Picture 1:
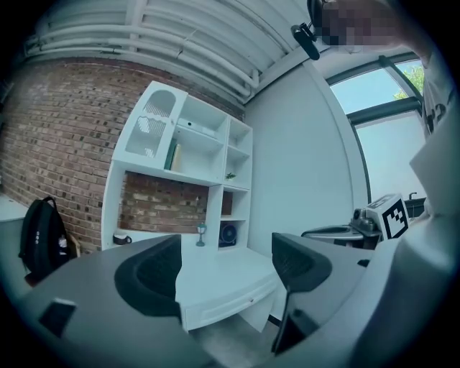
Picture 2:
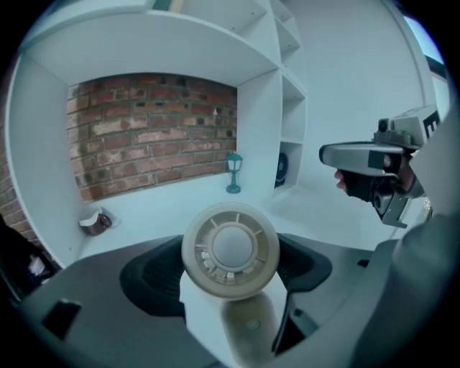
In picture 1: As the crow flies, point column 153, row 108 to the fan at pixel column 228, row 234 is 110.8 cm.
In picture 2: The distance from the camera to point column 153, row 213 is 36.7 cm.
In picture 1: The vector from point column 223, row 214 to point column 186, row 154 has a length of 68.8 cm.
